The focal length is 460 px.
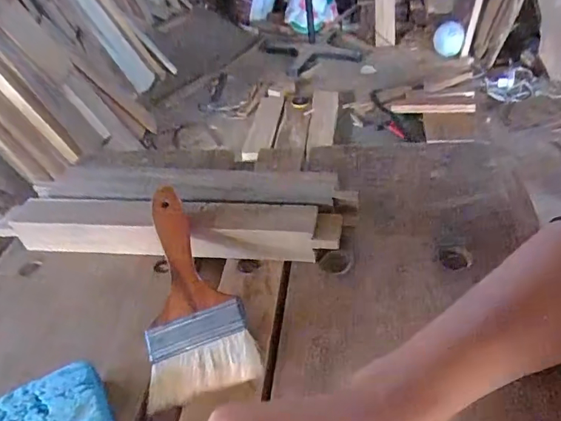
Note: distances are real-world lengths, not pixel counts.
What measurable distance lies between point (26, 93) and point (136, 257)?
201.3cm

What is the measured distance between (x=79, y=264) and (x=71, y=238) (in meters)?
0.026

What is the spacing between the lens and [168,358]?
332mm

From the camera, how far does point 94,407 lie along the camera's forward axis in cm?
29.2

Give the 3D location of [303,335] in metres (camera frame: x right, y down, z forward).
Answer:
(0.018, 0.094, 0.338)

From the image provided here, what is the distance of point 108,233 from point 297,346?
0.209 metres

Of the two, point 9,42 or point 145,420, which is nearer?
point 145,420

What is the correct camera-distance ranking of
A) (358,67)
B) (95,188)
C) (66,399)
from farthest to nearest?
(358,67)
(95,188)
(66,399)

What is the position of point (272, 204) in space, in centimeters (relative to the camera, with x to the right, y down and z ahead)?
(-0.6, -0.4, 41.3)

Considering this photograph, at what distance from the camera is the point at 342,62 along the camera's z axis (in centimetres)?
272.0

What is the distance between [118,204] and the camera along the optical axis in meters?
0.446

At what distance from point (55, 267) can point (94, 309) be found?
7.7 centimetres

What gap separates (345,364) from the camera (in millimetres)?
312

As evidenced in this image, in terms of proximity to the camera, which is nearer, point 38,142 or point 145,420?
point 145,420

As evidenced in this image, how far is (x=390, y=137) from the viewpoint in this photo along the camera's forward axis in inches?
92.32

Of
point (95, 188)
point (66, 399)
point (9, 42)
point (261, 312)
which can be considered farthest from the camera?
point (9, 42)

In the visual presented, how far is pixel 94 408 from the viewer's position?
292 mm

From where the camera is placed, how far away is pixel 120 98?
267.2 cm

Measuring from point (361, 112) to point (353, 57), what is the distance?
0.521m

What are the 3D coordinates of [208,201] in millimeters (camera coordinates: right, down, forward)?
(-63, -6, 428)

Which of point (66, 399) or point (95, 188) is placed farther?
point (95, 188)

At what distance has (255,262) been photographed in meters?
0.410

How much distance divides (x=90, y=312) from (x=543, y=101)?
2489 mm
